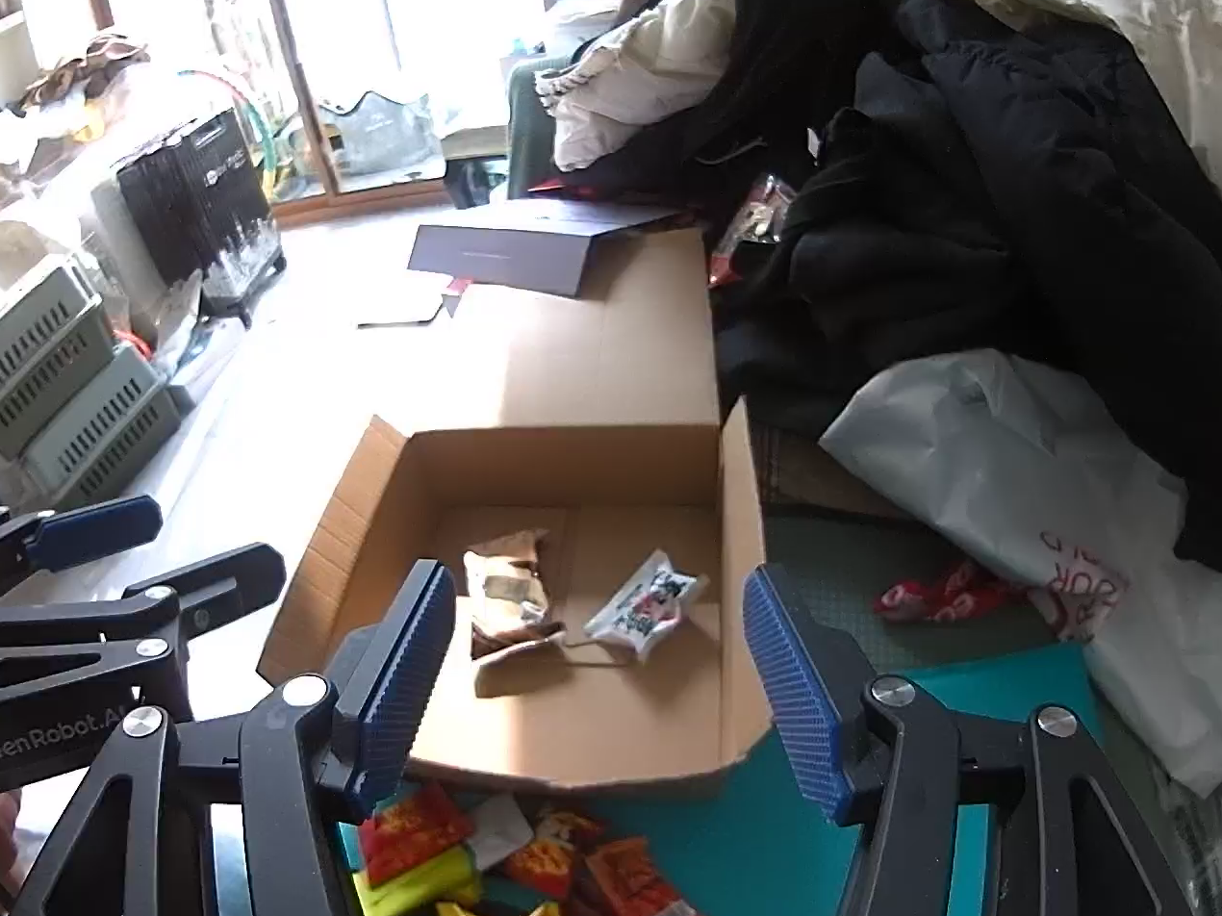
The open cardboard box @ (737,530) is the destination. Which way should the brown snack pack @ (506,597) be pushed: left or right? Right
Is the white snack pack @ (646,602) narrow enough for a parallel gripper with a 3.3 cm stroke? No
